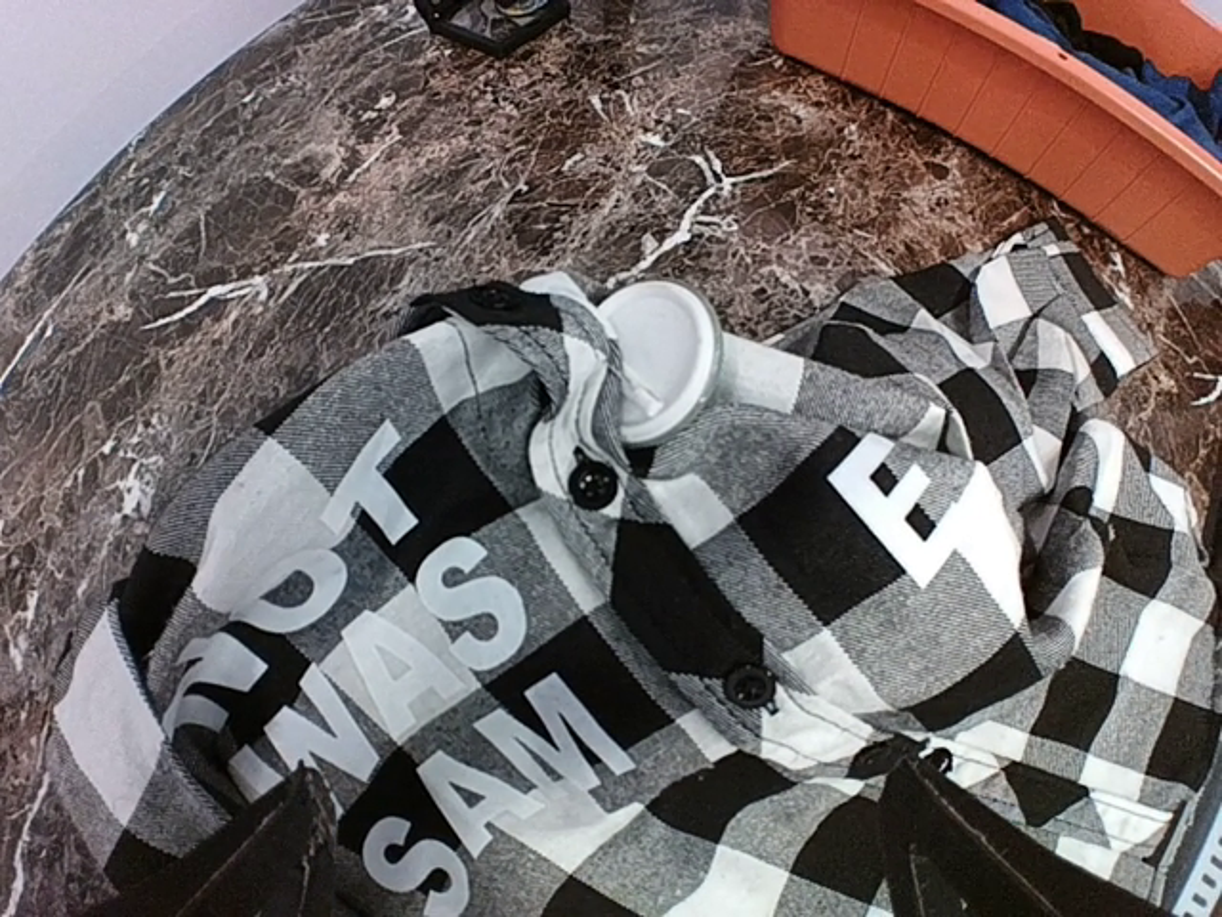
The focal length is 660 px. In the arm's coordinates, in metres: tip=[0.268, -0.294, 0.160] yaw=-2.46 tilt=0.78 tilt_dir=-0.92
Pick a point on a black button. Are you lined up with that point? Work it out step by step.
Black button: pixel (749, 686)
Spot straight below the gripper: (603, 761)
Error right in the picture ≈ 0.036 m
Error up in the picture ≈ 0.019 m
Picture right, in the arm's axes = (cos(yaw), sin(yaw)) = (cos(-2.46), sin(-2.46)) = (-0.777, -0.630)
Picture up, in the arm's axes = (-sin(yaw), cos(yaw)) = (0.630, -0.777)
Move = error right · picture right + error up · picture up = 0.036 · (-0.777, -0.630) + 0.019 · (0.630, -0.777) = (-0.016, -0.037) m
Target = tip + move = (0.268, -0.294) + (-0.016, -0.037) = (0.252, -0.331) m
Length of the move = √((-0.016)² + (-0.037)²) = 0.040 m
Lined up (within 0.02 m)? 0.040 ≥ 0.02, so no
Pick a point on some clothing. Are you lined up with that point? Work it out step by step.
Clothing: pixel (617, 698)
Spot straight below the gripper: (603, 761)
Error right in the picture ≈ 0.004 m
Error up in the picture ≈ 0.018 m
Picture right, in the arm's axes = (cos(yaw), sin(yaw)) = (cos(-2.46), sin(-2.46)) = (-0.777, -0.630)
Picture up, in the arm's axes = (-sin(yaw), cos(yaw)) = (0.630, -0.777)
Move = error right · picture right + error up · picture up = 0.004 · (-0.777, -0.630) + 0.018 · (0.630, -0.777) = (0.008, -0.017) m
Target = tip + move = (0.268, -0.294) + (0.008, -0.017) = (0.276, -0.311) m
Length of the move = √(0.008² + (-0.017)²) = 0.019 m
Lined up (within 0.02 m)? 0.019 < 0.02, so yes
